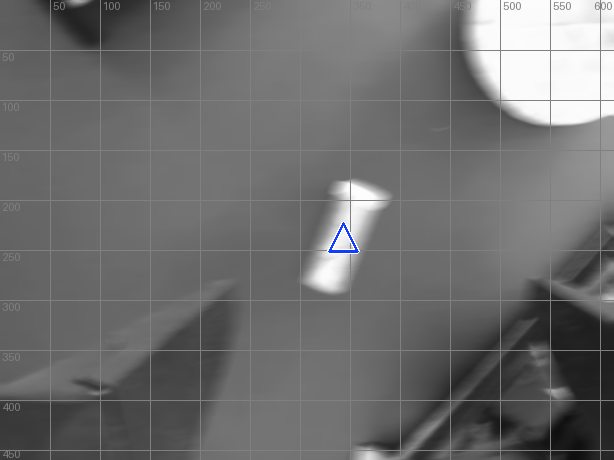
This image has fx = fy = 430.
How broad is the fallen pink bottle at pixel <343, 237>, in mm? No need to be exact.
24mm
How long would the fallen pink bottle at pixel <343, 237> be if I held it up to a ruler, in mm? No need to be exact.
65mm
